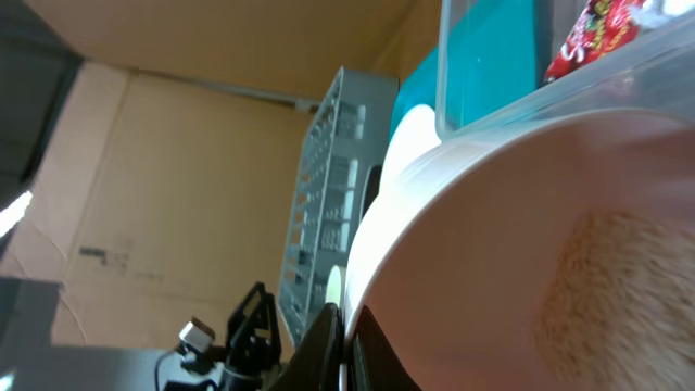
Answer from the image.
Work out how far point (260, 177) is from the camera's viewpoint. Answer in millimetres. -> About 1132 mm from the camera.
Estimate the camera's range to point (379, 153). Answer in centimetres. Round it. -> That's 59 cm.
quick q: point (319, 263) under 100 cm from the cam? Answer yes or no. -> yes
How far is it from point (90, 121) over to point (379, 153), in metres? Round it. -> roughly 0.95 m
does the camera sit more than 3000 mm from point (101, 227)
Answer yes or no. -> no
